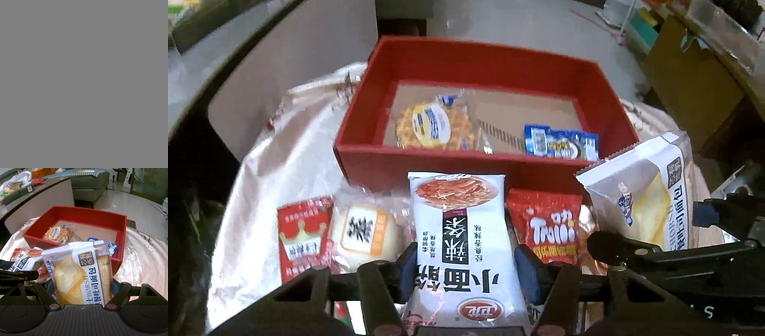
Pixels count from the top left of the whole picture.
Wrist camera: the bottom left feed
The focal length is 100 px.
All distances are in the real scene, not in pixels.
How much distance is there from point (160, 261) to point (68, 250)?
0.980 ft

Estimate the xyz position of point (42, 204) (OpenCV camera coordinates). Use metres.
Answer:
(-0.229, -0.263, 0.455)

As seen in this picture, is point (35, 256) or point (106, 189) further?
point (106, 189)

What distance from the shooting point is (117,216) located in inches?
11.41

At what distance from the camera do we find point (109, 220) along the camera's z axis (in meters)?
0.31

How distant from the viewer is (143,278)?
0.716ft

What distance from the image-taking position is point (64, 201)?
63.9 centimetres

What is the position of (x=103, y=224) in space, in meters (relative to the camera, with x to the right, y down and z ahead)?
(0.071, -0.099, 0.336)

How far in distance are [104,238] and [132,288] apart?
0.24 m

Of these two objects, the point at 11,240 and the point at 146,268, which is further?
the point at 11,240

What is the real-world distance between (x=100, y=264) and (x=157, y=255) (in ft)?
0.89

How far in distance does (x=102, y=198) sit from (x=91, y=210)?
1053 mm

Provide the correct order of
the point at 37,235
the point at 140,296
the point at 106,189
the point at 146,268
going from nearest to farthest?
the point at 140,296
the point at 146,268
the point at 37,235
the point at 106,189

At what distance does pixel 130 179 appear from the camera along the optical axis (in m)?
1.42

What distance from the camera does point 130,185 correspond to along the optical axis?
4.962 feet

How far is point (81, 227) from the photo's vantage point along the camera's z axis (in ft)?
1.15

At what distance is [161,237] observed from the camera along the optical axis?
667 millimetres
